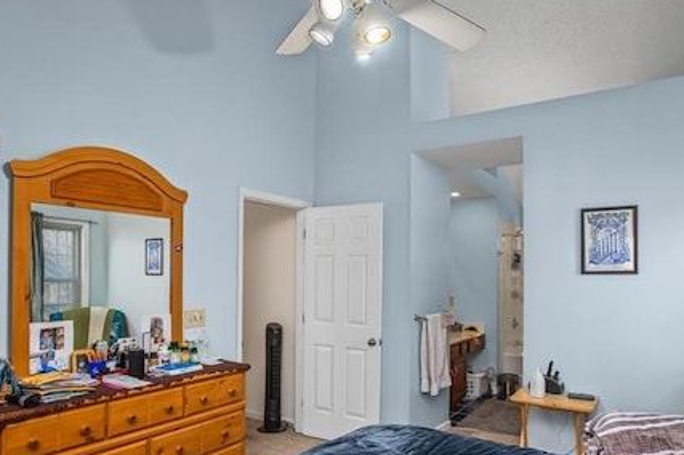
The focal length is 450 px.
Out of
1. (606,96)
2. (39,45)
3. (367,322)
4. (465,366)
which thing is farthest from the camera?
(465,366)

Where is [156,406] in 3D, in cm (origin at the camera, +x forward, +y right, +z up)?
(243, -100, -98)

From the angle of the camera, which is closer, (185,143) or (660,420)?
(660,420)

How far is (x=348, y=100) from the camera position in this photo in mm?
4347

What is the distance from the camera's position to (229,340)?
3.50 m

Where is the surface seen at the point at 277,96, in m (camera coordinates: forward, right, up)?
(4.10, -0.54, 1.11)

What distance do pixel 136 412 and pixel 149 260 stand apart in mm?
1032

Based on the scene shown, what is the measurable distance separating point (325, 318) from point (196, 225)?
144cm

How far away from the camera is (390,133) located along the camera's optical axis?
4.10m

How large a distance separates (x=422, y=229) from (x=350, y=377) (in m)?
1.46

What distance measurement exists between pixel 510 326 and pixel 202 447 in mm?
4653

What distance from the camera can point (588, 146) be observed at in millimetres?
3136

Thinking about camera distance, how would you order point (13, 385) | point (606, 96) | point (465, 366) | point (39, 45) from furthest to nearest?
point (465, 366)
point (606, 96)
point (39, 45)
point (13, 385)

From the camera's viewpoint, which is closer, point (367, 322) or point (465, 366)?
point (367, 322)

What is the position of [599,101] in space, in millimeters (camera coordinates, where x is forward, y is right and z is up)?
(3124, 1768, 846)

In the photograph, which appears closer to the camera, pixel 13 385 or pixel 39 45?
pixel 13 385

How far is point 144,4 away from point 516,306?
5.39 m

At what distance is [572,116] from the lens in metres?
3.22

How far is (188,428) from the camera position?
8.50ft

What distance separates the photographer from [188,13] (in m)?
3.41

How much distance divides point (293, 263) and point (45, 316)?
2.24m

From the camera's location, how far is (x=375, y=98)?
13.8 ft

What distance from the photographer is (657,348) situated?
109 inches
